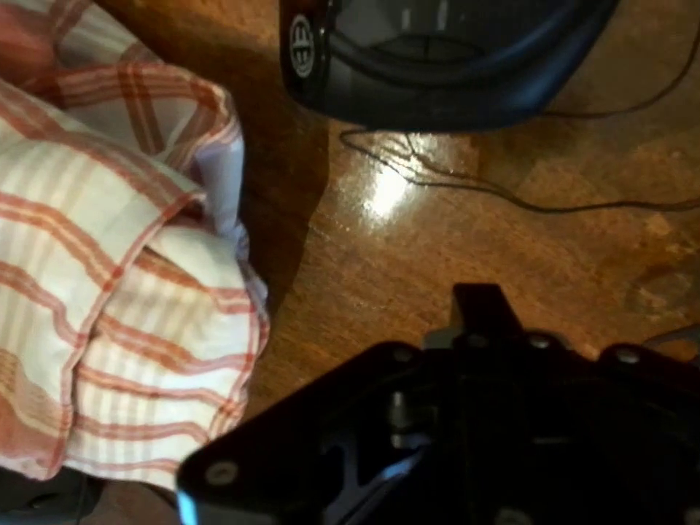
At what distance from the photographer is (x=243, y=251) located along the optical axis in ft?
0.73

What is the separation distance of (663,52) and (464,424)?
0.535ft

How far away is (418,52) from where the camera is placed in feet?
0.50

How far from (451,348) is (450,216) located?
0.354 ft

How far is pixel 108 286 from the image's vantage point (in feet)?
0.52

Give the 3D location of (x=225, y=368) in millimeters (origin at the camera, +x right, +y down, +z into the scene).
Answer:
(-40, 34, 176)

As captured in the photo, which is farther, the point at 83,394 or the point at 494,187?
the point at 494,187

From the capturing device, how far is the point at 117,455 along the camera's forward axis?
209 mm

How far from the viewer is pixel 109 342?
6.78 inches

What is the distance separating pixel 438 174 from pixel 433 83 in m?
0.06

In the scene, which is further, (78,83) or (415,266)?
(415,266)

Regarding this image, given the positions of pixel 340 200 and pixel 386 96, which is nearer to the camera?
pixel 386 96

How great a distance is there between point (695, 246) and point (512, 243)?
73mm

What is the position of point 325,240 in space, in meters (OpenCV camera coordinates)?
(-0.011, -0.010, 0.242)

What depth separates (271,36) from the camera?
0.668ft

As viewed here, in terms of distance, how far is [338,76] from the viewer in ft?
0.53

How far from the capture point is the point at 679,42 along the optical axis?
0.18 metres

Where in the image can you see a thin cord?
(562, 208)
